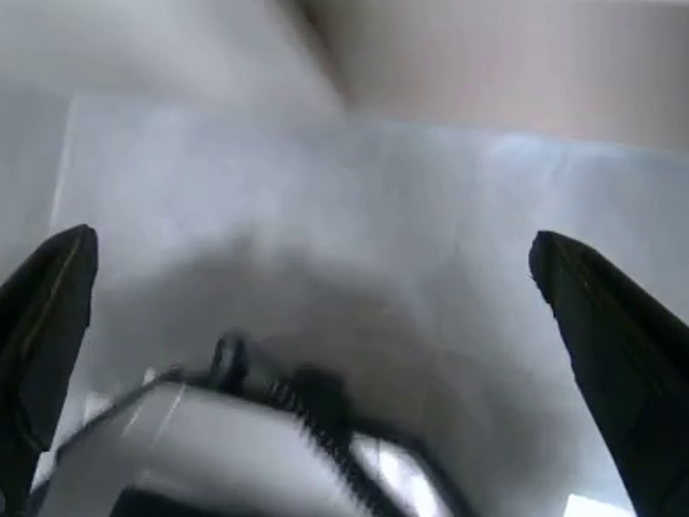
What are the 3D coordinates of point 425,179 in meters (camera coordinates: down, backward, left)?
(-0.091, -0.681, -0.091)

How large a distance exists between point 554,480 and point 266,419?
1.233 ft

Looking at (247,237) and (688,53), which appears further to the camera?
(247,237)

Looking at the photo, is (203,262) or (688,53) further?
(203,262)

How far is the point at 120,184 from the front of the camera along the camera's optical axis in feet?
2.478

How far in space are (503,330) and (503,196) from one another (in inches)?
5.97

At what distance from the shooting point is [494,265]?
0.677 m

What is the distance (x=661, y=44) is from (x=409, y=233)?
0.298 m

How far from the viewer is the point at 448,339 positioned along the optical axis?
692 mm

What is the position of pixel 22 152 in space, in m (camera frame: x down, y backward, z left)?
(-0.132, -0.672, 0.400)

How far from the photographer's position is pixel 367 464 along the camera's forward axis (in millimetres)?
485

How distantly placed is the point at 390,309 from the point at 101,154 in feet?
1.443

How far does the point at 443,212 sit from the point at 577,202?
0.459 feet

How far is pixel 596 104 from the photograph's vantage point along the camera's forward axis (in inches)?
21.56

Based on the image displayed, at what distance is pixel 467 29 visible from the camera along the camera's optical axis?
560 millimetres

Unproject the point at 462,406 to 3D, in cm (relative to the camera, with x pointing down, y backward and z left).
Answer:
(17.4, -69.3, -13.6)

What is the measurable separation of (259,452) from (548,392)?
1.152 ft

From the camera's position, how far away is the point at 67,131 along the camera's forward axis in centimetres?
73.9

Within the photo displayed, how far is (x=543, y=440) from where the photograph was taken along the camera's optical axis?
0.679 meters

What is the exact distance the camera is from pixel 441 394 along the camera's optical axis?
27.44 inches
